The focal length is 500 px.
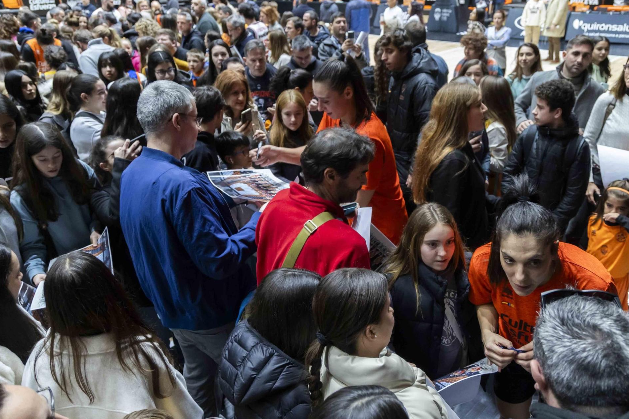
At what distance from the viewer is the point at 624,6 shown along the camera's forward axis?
1334 centimetres

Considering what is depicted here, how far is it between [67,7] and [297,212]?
39.1ft

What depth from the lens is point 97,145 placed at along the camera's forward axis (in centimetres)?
319

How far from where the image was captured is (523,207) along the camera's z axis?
1.97 meters

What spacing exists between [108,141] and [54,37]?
5.95m

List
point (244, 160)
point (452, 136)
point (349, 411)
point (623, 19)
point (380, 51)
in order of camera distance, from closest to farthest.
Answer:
point (349, 411), point (452, 136), point (244, 160), point (380, 51), point (623, 19)

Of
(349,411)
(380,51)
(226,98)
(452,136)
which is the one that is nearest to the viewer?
(349,411)

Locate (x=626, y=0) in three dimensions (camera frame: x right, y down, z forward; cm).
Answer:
(851, -569, 1361)

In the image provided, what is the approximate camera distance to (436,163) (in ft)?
8.92

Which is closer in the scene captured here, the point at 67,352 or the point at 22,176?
the point at 67,352

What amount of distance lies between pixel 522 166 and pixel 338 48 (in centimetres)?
433

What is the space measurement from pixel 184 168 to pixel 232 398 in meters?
0.98

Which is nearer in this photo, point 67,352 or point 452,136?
point 67,352

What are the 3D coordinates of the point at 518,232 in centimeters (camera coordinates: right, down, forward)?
(78, 9, 190)

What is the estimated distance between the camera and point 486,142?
3812 millimetres

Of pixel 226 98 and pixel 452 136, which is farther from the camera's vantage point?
pixel 226 98

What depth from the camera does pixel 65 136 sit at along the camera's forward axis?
154 inches

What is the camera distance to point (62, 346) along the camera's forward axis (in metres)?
1.66

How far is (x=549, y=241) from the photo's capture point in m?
1.88

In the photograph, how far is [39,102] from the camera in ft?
15.7

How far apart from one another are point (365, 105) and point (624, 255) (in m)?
1.90

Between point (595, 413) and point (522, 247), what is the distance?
0.78 metres

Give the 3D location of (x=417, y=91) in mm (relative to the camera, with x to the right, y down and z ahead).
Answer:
(816, -939, 3973)
